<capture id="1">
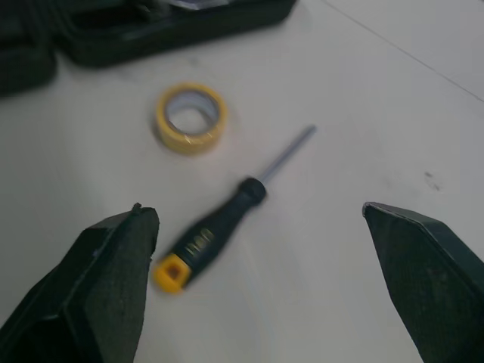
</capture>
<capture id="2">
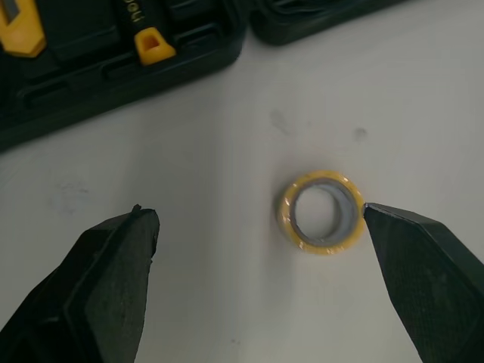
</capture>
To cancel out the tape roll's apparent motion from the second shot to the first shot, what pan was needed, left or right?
left
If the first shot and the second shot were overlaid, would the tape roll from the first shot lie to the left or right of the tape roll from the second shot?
left
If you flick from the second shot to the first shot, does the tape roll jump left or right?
left
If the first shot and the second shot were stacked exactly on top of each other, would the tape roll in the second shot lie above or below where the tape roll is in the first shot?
below
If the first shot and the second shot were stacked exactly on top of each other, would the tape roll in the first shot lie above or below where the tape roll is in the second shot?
above
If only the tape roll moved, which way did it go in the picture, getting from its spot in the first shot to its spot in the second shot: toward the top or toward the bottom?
toward the bottom
